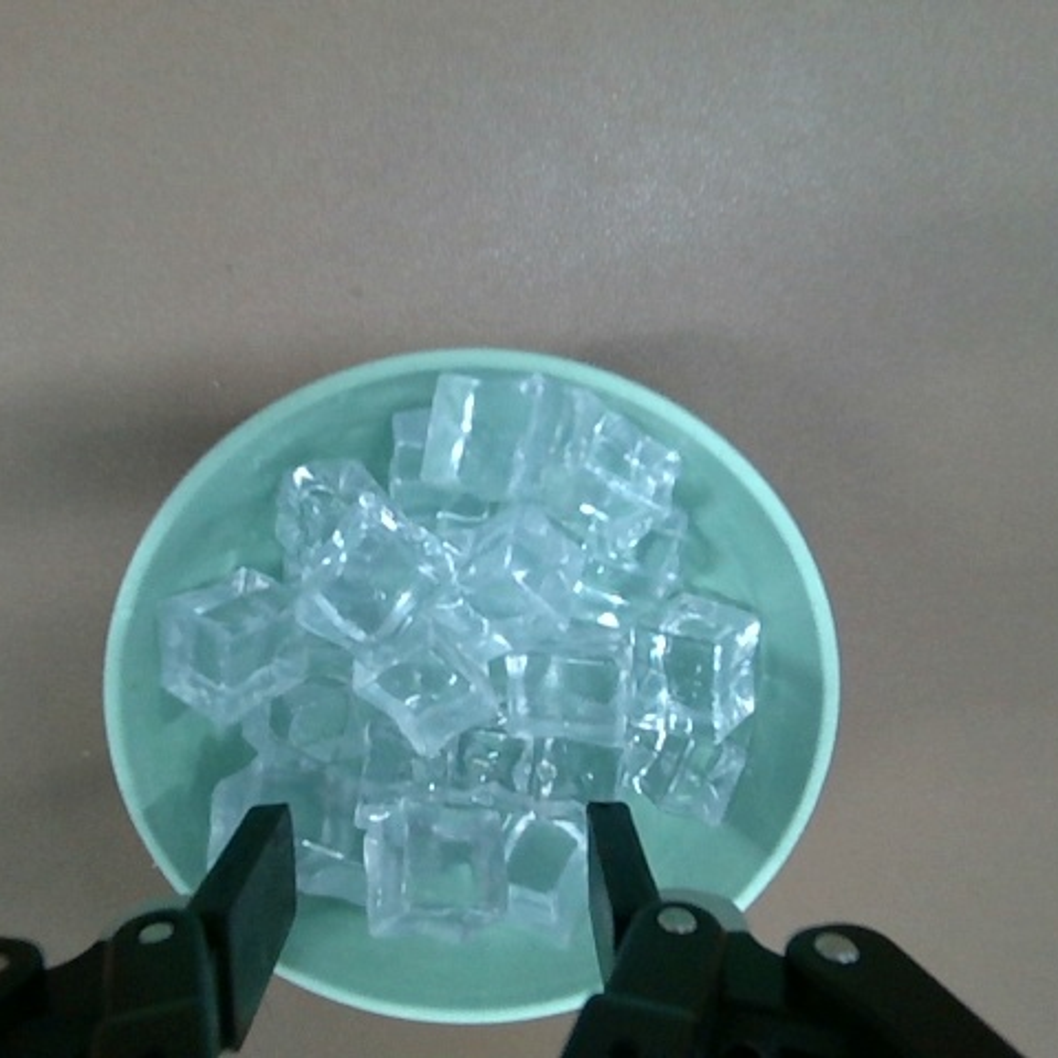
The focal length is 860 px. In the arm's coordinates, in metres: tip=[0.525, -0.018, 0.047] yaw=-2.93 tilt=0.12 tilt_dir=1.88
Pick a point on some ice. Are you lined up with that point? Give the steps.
Ice: pixel (470, 664)
Going straight down, the gripper lands at: (440, 816)
Error right in the image ≈ 0.007 m
Error up in the image ≈ 0.031 m
Image right, in the arm's axes = (cos(yaw), sin(yaw)) = (cos(-2.93), sin(-2.93)) = (-0.978, -0.210)
Image up, in the arm's axes = (-sin(yaw), cos(yaw)) = (0.210, -0.978)
Move = error right × image right + error up × image up = 0.007 × (-0.978, -0.210) + 0.031 × (0.210, -0.978) = (0.000, -0.032) m
New position = tip + move = (0.525, -0.018) + (0.000, -0.032) = (0.525, -0.050) m
Distance to move = √(0.000² + (-0.032)²) = 0.032 m
Lined up (within 0.02 m)? 0.032 ≥ 0.02, so no
